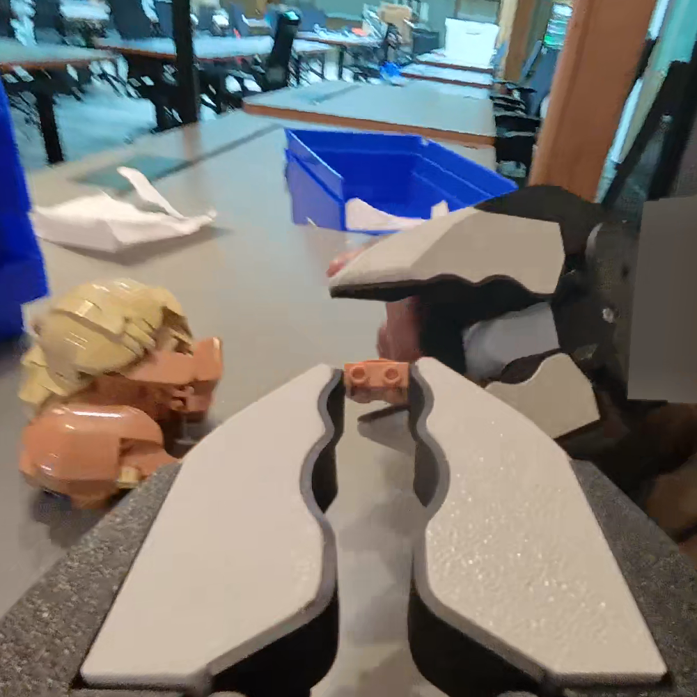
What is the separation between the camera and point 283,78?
451.7 centimetres

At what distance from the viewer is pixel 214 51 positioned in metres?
4.321

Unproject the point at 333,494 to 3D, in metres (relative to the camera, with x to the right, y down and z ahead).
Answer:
(-0.003, 0.030, 0.110)

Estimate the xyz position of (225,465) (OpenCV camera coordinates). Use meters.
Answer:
(-0.020, 0.021, 0.094)

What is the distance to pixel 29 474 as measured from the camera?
0.226 m

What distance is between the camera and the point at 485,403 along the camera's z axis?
0.356ft

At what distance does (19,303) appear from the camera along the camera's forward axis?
34.2 cm

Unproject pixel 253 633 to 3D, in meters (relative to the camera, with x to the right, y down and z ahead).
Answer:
(-0.011, 0.035, 0.064)

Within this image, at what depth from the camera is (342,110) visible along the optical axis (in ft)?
6.090

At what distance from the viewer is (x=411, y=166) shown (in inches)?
35.38

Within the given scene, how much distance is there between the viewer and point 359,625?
0.199 meters

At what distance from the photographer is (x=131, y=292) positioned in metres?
0.261
